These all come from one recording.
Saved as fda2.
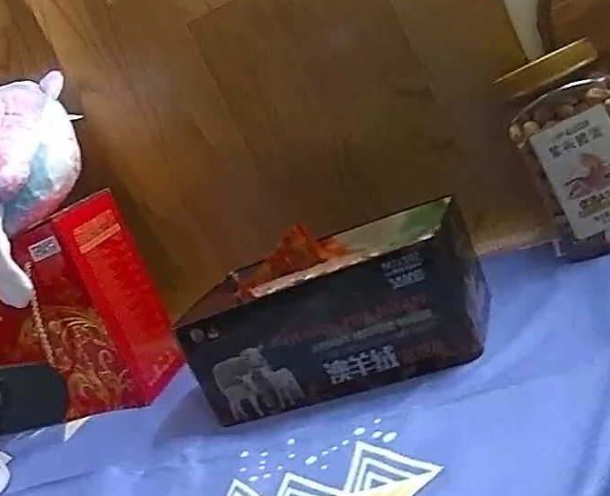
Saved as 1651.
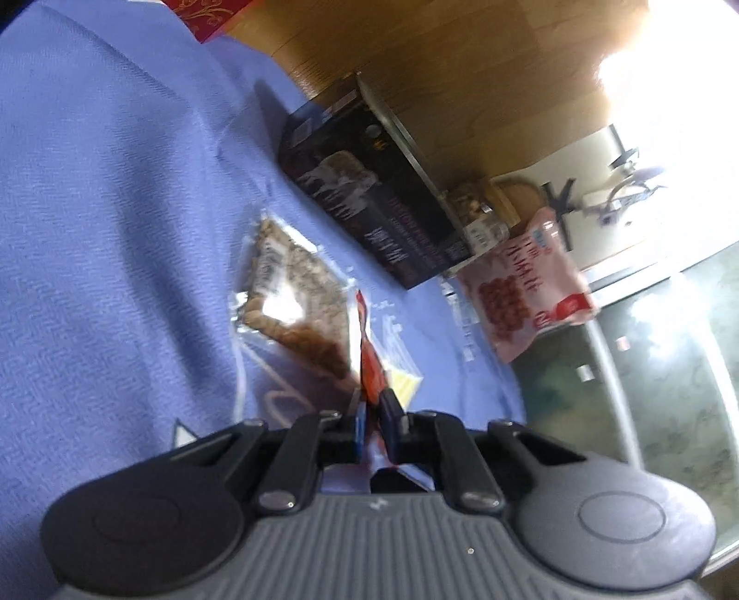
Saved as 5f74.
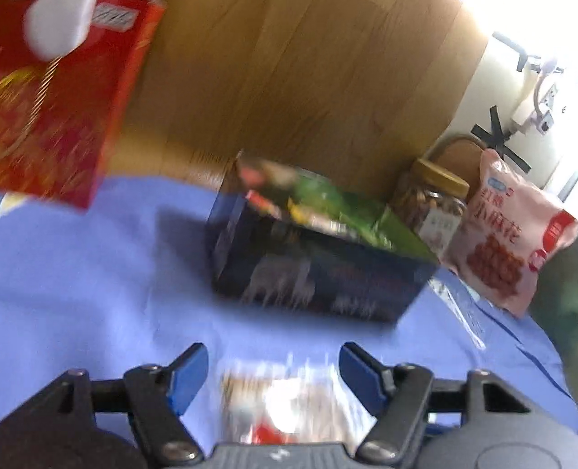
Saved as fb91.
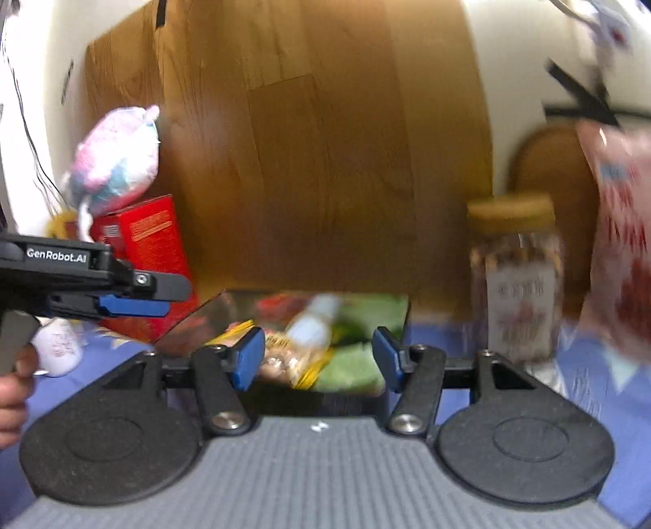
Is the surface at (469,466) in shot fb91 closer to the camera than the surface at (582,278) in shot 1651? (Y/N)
Y
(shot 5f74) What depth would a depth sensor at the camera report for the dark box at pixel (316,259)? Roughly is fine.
Roughly 25 cm
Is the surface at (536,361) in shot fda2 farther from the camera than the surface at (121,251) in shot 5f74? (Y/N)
Y
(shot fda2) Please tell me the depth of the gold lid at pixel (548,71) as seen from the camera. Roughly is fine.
Roughly 45 cm
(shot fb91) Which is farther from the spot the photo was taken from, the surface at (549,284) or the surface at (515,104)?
The surface at (515,104)
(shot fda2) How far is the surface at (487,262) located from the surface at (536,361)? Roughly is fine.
Roughly 16 cm
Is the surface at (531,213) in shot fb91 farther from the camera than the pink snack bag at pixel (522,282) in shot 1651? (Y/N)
N
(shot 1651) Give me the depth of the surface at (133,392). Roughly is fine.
Roughly 9 cm
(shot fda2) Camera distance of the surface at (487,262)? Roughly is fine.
Roughly 55 cm
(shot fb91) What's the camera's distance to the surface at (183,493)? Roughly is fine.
Roughly 4 cm
